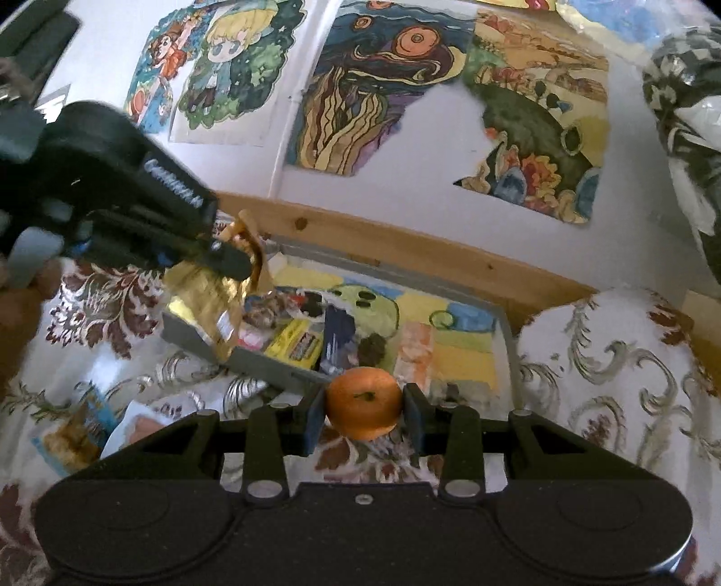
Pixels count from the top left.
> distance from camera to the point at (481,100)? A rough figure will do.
45cm.
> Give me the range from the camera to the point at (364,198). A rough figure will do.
53cm.
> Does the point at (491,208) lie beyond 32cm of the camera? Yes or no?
Yes.
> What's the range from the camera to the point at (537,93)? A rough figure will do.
42cm.
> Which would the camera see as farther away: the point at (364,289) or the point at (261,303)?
The point at (364,289).
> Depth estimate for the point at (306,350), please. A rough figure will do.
32cm.
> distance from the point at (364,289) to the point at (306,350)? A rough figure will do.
18cm.
